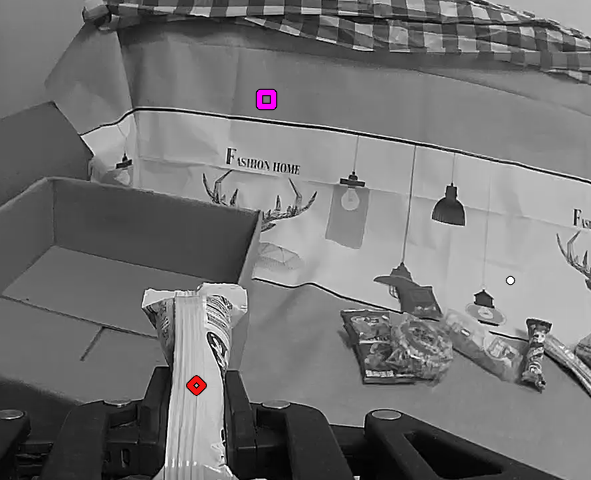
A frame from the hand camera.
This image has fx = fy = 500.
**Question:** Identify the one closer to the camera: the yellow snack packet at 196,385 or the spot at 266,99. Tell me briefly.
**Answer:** The yellow snack packet at 196,385, by the look of it.

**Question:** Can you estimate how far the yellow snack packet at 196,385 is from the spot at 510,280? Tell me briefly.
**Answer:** Somewhere around 72.1 cm.

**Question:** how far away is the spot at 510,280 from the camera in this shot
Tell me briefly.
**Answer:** It's about 73.2 cm away.

